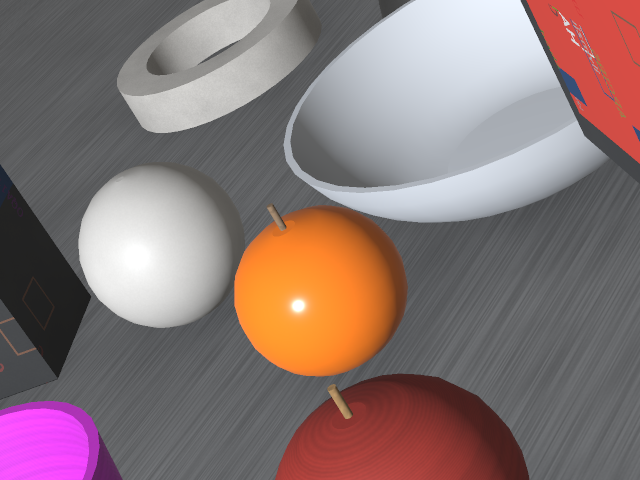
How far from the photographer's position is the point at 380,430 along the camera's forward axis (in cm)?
40.5

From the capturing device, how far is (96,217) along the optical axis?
61.3 cm

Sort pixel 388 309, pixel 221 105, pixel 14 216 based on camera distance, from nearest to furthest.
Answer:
pixel 388 309 → pixel 14 216 → pixel 221 105

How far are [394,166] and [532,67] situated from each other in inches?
2.98

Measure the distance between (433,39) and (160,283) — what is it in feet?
0.555

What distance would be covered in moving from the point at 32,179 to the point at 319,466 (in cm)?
49.3

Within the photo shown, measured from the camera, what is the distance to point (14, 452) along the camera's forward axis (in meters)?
0.440

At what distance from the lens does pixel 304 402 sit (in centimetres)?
55.4

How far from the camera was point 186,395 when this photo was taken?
1.960 feet

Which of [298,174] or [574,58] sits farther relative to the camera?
[298,174]

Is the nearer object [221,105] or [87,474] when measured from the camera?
[87,474]

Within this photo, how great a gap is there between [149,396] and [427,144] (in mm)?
156

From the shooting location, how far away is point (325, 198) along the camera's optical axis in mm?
676

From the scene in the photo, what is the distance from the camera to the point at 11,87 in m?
1.021

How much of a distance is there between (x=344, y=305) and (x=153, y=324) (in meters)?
0.124

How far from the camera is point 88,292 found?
705mm

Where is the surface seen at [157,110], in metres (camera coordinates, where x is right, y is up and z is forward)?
(-0.084, 0.067, 0.817)

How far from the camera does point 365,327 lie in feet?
1.738

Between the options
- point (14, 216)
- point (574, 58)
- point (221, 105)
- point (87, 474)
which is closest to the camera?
point (574, 58)

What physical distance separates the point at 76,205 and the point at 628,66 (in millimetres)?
525

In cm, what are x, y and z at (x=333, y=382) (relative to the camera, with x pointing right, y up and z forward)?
(0.5, -5.0, 55.6)

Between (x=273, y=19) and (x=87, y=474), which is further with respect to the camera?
(x=273, y=19)

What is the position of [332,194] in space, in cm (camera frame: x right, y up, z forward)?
(0.5, 1.7, 57.6)
